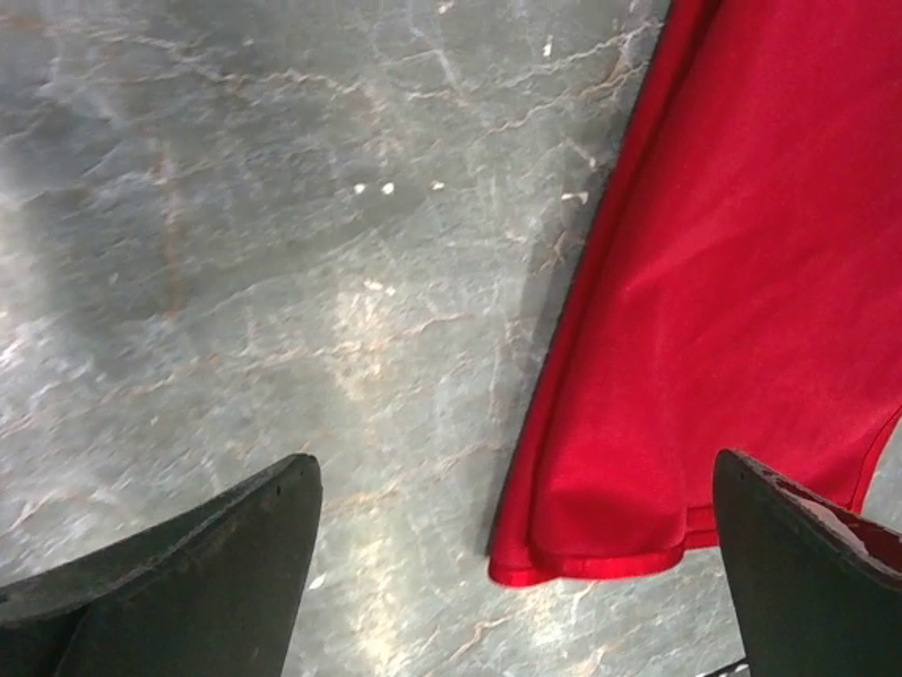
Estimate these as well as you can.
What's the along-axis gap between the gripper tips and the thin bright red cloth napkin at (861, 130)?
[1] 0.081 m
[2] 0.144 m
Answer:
[2]
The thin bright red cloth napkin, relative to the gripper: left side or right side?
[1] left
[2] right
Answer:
[2]
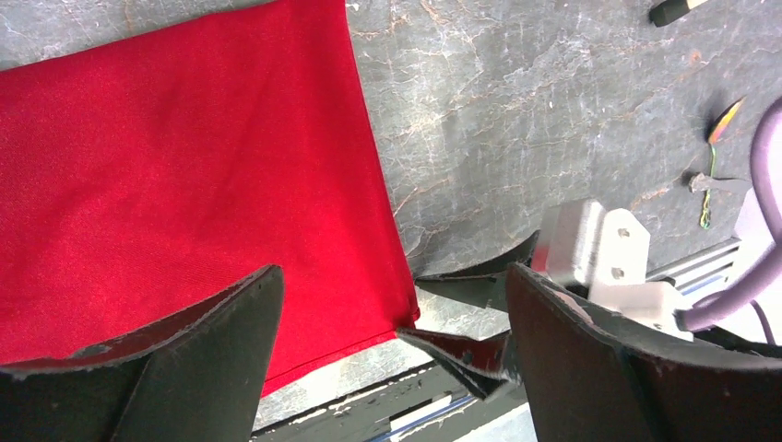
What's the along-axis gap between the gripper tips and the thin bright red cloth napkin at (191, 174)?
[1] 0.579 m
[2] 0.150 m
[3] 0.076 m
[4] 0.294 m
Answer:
[3]
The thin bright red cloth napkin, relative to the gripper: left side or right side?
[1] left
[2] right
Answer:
[1]
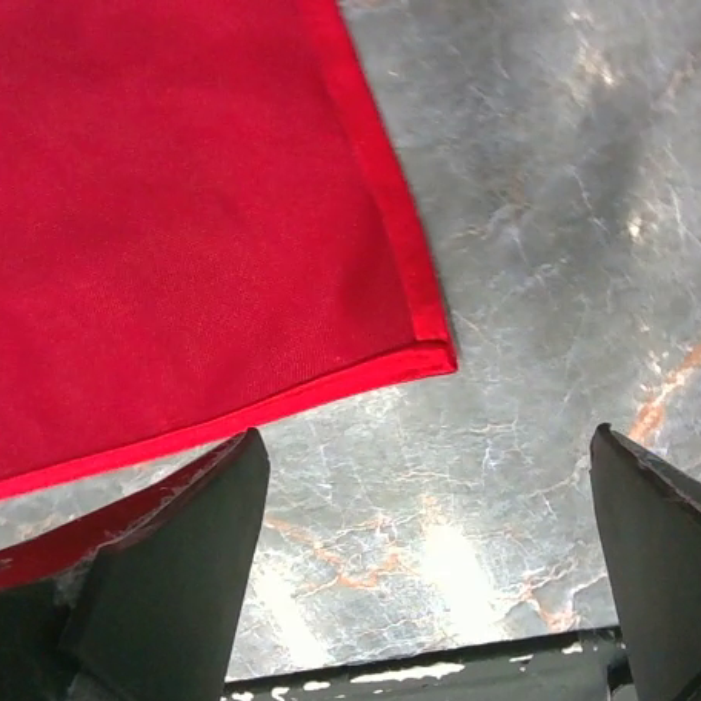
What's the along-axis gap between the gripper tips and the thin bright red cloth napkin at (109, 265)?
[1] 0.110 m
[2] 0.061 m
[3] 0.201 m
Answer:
[2]
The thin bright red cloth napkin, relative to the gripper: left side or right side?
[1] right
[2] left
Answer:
[2]
